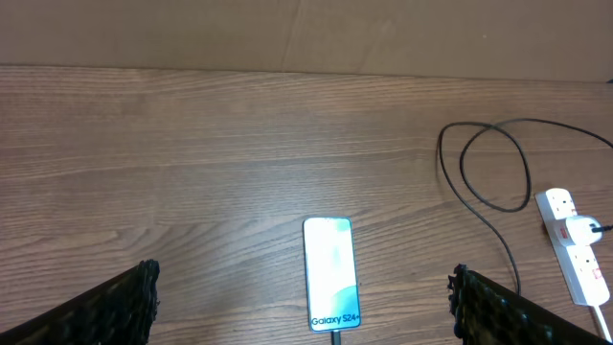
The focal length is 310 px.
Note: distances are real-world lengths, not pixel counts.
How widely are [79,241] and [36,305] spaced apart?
0.266 feet

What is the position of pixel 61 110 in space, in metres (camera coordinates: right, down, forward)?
(-0.355, -0.090, 0.445)

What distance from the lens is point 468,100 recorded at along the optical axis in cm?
63.5

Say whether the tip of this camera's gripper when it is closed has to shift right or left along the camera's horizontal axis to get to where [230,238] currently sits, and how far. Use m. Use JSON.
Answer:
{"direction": "left", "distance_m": 0.110}

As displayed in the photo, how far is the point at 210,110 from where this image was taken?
49.9 cm

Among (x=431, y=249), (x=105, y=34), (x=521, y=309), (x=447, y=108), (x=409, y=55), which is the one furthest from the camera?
(x=447, y=108)

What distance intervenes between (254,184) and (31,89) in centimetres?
34.7

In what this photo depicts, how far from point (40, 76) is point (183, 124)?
0.213 meters

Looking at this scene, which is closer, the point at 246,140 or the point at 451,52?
the point at 246,140

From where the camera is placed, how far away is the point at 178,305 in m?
0.406

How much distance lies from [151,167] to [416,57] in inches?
19.19

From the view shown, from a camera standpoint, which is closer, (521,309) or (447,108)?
(521,309)

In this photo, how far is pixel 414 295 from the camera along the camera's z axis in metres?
0.485

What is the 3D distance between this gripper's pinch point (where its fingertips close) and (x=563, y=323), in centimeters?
6.2

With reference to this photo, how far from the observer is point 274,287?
441 millimetres

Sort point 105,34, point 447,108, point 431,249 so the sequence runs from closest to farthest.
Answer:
point 105,34 < point 431,249 < point 447,108

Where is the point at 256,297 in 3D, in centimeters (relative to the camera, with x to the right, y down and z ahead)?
(-7.1, 17.3, 43.1)

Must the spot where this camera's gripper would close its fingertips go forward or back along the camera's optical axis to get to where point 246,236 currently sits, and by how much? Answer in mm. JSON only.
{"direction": "forward", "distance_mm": 358}

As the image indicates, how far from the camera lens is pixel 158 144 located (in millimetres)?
463

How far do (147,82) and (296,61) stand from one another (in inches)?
9.51

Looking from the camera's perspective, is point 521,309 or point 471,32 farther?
point 471,32

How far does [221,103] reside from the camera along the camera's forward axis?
507 millimetres

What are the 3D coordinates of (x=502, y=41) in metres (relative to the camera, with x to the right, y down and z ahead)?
(0.353, -0.237, 0.558)

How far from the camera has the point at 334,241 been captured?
0.473m

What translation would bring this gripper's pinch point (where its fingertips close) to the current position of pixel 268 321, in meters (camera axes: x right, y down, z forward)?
(-0.052, 0.170, 0.330)

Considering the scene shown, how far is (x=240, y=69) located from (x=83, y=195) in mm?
303

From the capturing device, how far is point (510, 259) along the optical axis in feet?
1.777
